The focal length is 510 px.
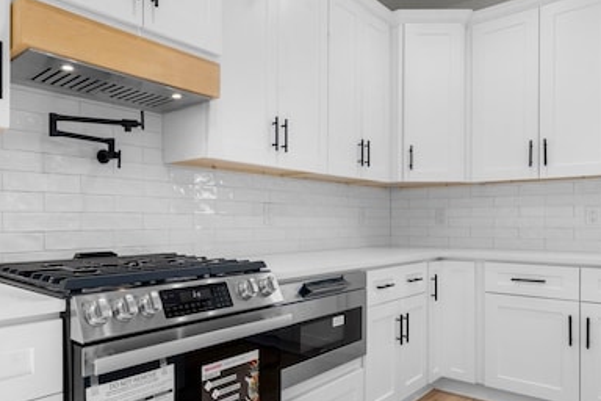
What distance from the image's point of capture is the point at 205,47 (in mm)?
2006

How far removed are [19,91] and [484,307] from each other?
286cm

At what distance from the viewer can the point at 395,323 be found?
2927 mm

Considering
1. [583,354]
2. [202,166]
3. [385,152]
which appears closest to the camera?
[202,166]

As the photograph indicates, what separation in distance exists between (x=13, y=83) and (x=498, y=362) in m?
3.05

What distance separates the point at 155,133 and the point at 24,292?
1.15m

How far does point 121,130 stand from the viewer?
2.15m

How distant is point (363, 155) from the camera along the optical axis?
130 inches

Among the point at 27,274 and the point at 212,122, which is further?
the point at 212,122

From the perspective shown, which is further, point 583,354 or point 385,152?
point 385,152

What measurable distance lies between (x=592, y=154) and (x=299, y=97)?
72.3 inches

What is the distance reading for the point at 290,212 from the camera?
10.3 feet

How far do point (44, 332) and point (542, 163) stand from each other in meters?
3.17

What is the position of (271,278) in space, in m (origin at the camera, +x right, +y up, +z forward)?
(-0.11, -0.28, 1.81)

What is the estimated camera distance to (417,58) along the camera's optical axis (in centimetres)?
365

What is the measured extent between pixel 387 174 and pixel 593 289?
4.33 feet

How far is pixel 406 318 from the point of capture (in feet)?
9.95

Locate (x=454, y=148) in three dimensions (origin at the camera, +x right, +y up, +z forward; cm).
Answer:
(102, 35, 367)

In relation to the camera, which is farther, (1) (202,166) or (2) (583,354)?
(2) (583,354)

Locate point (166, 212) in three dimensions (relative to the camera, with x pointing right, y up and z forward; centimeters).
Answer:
(-64, -6, 234)

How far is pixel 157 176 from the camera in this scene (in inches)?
90.7

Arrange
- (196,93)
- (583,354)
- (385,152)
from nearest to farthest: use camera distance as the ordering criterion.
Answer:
(196,93), (583,354), (385,152)

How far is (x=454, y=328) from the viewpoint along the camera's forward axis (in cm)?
338
